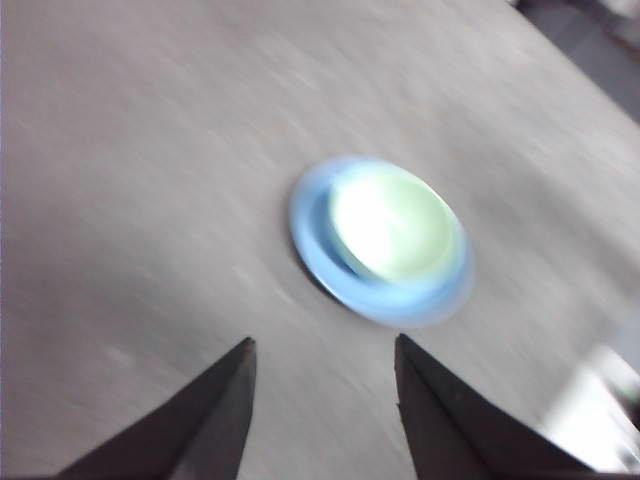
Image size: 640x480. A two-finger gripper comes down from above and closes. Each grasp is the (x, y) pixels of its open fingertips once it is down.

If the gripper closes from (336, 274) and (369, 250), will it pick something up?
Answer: Yes

